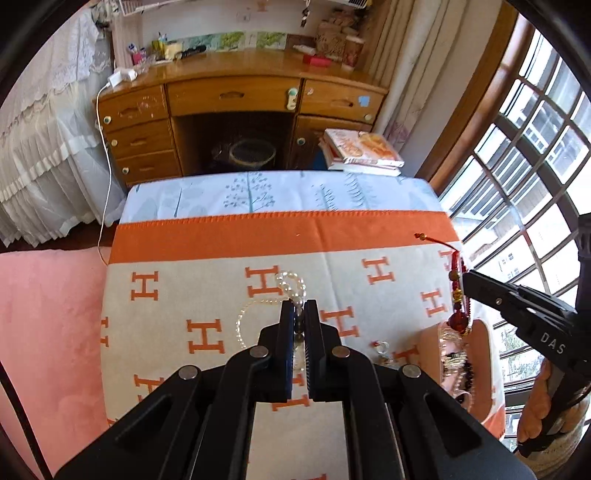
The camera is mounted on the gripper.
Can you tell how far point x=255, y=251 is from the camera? Approximately 32.1 cm.
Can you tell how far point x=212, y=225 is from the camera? Approximately 33.2 cm.
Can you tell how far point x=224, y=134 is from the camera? Approximately 103.7 cm.
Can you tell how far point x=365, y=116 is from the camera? Approximately 78.9 cm.
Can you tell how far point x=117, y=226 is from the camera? Approximately 30.3 cm.
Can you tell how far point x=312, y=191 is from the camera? Approximately 39.8 cm.
